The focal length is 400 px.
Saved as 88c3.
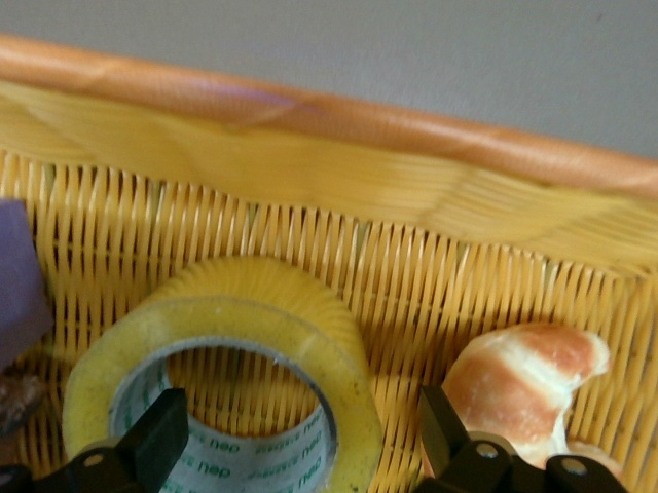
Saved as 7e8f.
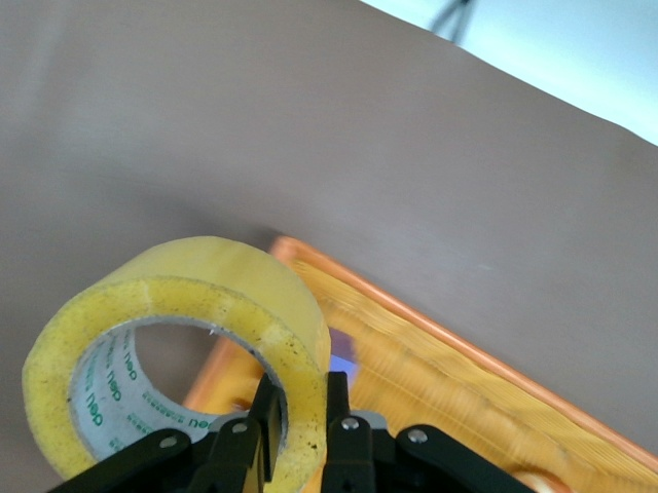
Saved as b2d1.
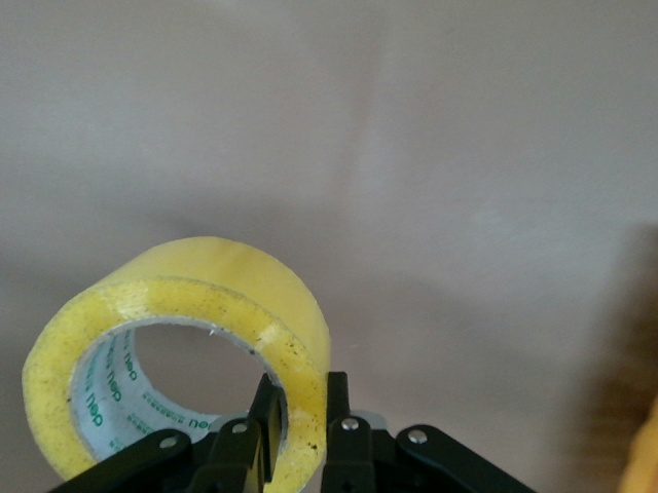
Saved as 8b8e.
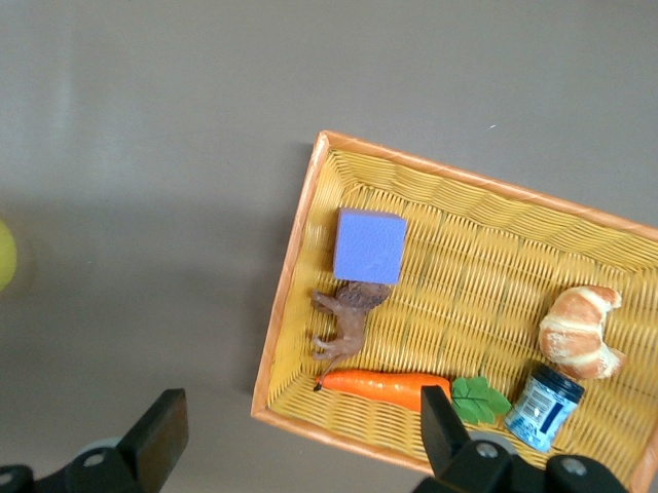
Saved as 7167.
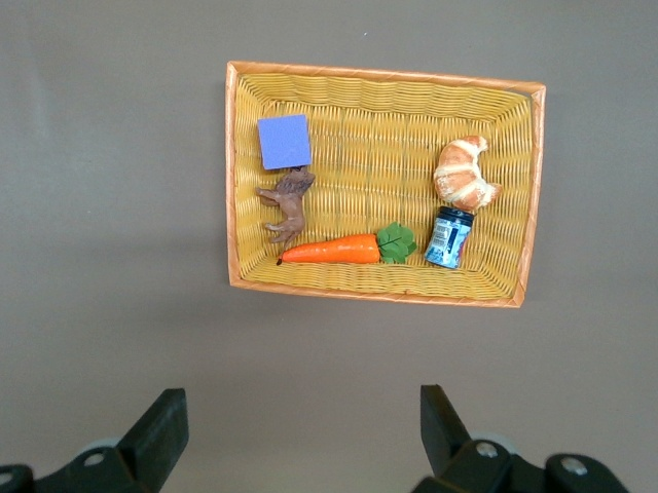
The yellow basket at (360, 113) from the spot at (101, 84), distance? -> About 35.9 centimetres.
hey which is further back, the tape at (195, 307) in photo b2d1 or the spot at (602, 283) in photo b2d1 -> The spot at (602, 283) in photo b2d1, by depth.
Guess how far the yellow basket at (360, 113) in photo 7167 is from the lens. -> Roughly 54.2 centimetres from the viewpoint.
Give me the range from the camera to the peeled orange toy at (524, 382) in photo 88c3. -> I'd say 14.6 centimetres.
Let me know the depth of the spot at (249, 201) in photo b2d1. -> Looks like 36.1 centimetres.
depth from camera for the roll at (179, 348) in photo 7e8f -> The depth is 36.9 centimetres.
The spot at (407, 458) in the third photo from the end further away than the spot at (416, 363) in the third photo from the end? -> No
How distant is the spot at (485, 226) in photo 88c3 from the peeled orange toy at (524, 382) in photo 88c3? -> My estimate is 6.0 centimetres.
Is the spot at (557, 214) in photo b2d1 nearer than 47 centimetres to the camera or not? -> Yes
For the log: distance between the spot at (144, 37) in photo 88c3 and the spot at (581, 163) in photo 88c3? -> roughly 15.8 centimetres
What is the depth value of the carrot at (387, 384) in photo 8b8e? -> Depth: 41.6 centimetres.
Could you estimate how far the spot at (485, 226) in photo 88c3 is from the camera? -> It's about 14.6 centimetres away.
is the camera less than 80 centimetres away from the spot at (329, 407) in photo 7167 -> Yes
